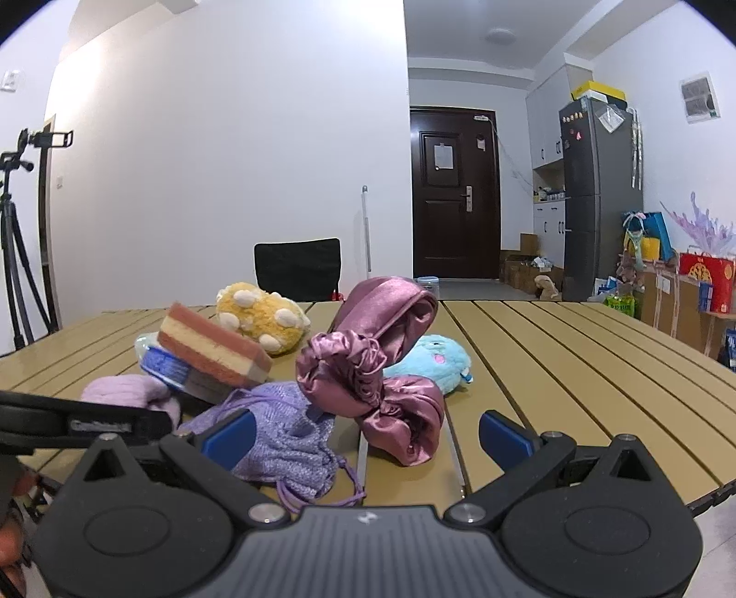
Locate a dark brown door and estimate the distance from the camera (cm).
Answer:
[453,193], 377.3 cm

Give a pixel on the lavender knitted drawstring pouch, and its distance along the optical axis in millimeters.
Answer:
[285, 433], 173 millimeters

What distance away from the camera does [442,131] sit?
3.560 metres

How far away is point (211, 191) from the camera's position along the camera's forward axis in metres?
1.719

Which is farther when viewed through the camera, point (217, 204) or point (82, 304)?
point (82, 304)

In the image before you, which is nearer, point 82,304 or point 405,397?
point 405,397

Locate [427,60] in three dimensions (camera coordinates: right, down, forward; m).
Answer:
(0.686, -3.232, 3.067)

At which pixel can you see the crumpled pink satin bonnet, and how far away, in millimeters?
(377,364), 168 millimeters

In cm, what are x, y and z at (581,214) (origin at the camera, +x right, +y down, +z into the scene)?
(172.4, -95.7, 227.3)

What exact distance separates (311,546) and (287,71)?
2143 millimetres

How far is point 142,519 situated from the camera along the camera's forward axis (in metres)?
0.045

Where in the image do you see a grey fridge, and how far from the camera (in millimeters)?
(598, 198), 2024 millimeters

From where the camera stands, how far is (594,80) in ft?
6.991

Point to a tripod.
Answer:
(19, 239)

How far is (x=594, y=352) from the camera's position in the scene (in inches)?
13.74

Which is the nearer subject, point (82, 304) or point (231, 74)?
point (231, 74)

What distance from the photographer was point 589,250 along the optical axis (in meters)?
2.221

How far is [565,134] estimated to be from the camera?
7.322 ft

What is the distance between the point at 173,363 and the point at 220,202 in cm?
184.6

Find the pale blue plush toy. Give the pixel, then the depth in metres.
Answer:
(435, 361), 0.264 metres

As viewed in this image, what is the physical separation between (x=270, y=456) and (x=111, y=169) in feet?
8.547

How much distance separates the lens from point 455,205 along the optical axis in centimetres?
381.0

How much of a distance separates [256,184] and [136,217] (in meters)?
0.909
